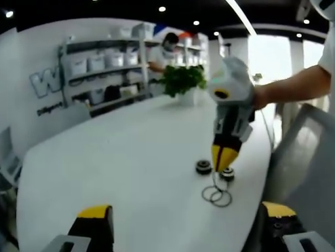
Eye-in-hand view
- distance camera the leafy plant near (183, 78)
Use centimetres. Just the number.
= 92.7
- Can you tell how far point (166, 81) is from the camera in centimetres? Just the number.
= 97.5
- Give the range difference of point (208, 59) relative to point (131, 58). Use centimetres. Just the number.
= 246.4
